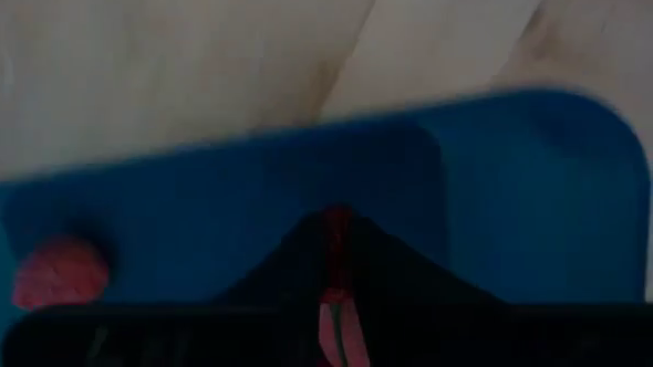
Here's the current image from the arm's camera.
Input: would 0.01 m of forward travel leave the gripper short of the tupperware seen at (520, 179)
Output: Yes
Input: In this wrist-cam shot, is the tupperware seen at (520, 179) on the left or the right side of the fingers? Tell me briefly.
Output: Right, as far as I can tell.
